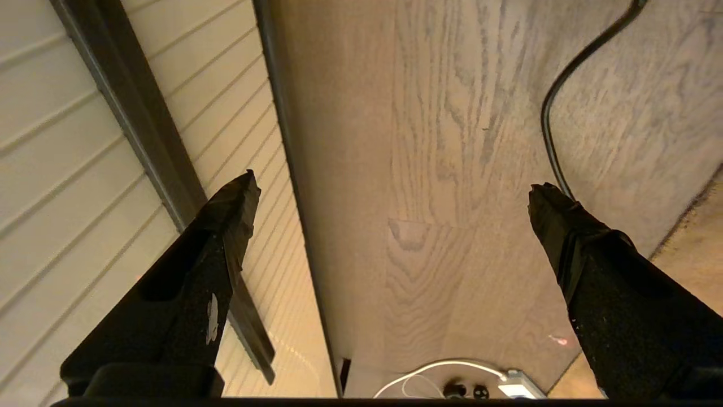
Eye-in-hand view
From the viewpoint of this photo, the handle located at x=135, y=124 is 158 mm away.
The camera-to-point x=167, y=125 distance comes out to 174 mm.
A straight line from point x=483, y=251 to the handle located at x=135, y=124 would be 491 mm long.
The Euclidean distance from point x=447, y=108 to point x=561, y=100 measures 115 mm.
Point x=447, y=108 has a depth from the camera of 410 mm.
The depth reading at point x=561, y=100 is 376 mm.
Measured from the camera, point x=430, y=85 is 396 mm away.
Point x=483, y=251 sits 547 mm from the camera.
